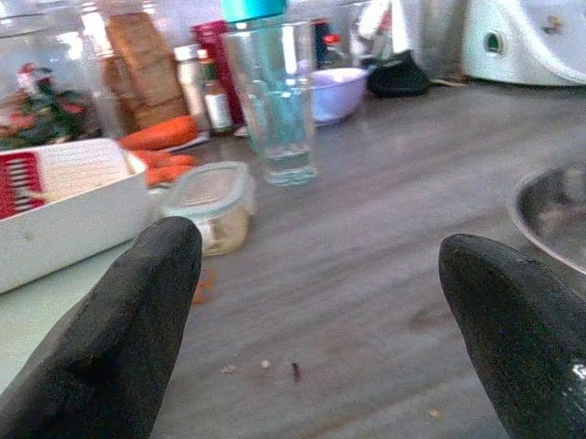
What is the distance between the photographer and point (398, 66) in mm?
591

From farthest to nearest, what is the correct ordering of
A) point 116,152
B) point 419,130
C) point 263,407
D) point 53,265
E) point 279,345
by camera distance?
1. point 419,130
2. point 116,152
3. point 53,265
4. point 279,345
5. point 263,407

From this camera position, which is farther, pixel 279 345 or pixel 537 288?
pixel 279 345

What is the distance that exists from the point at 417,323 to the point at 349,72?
0.458 metres

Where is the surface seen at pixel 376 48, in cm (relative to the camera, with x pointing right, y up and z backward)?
(13.3, 28.6, -61.7)

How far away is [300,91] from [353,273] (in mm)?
191

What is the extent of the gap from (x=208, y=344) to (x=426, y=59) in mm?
640

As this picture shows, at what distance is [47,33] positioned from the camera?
0.513 meters

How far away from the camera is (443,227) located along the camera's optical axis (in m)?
0.263

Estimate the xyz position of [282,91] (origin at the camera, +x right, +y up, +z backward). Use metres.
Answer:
(-0.013, 0.116, -0.336)

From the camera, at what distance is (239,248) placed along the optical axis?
281mm

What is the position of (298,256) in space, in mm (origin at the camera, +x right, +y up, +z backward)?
(1, -26, -261)

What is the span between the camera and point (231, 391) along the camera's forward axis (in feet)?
0.571

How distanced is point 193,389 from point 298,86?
26.6 cm

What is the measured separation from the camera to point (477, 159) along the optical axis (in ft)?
1.159

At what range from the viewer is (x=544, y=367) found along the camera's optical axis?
0.062m

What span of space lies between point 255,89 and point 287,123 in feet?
0.138

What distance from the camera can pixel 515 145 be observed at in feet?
1.202

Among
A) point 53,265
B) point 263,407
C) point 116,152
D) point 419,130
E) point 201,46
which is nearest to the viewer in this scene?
point 263,407

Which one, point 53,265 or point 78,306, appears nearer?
point 78,306

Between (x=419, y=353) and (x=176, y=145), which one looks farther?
(x=176, y=145)

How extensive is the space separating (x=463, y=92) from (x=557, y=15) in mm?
139

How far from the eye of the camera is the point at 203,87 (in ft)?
1.766
